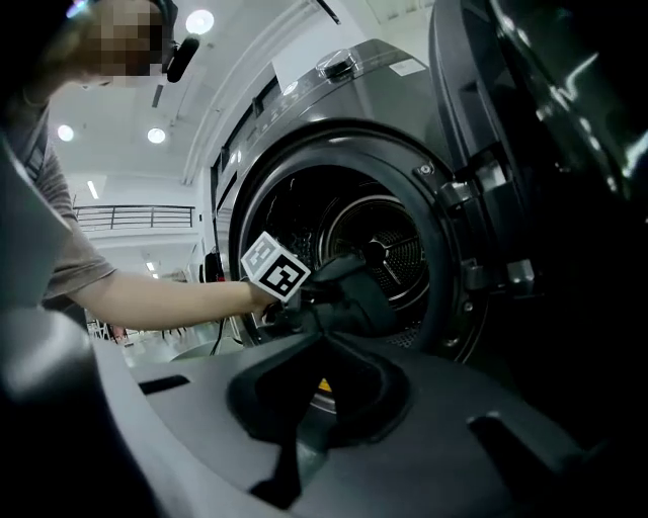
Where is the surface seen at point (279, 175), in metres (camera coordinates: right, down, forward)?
(-0.076, -0.132, 0.252)

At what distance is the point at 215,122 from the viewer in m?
2.854

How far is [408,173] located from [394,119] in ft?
0.221

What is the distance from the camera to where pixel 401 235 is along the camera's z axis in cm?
58.3

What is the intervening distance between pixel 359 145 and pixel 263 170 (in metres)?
0.192

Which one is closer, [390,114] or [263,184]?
[390,114]

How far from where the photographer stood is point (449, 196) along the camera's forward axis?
3.93 inches

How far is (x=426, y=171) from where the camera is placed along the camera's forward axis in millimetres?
130

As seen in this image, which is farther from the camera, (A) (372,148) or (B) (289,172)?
(B) (289,172)

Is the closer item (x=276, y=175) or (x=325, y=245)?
(x=276, y=175)

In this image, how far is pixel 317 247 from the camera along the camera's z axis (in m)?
0.730

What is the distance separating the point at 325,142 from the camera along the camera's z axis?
7.71 inches

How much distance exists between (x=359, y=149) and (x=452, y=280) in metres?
0.183

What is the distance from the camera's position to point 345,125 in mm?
173

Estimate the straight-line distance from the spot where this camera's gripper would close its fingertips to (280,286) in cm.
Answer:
13.8

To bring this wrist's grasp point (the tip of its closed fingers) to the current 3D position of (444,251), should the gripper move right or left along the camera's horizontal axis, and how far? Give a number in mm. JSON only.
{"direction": "right", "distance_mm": 127}

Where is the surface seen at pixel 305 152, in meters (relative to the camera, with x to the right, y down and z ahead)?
(-0.028, -0.152, 0.216)

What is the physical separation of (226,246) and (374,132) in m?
0.396

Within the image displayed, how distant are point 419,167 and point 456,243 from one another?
0.280ft

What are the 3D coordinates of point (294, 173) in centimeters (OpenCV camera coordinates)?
(-4.7, -12.6, 23.7)

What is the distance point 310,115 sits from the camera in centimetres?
19.2

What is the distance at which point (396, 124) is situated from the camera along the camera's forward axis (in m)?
0.135

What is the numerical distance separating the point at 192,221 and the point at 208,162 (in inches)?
74.34

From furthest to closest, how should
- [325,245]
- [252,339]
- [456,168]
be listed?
[325,245] → [252,339] → [456,168]

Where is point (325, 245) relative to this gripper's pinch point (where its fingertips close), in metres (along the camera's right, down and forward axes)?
(0.019, -0.077, 0.634)

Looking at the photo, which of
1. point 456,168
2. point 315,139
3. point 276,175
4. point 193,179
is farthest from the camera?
point 193,179

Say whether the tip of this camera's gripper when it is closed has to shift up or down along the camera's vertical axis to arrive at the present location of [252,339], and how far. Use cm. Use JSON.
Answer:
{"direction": "down", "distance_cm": 16.6}
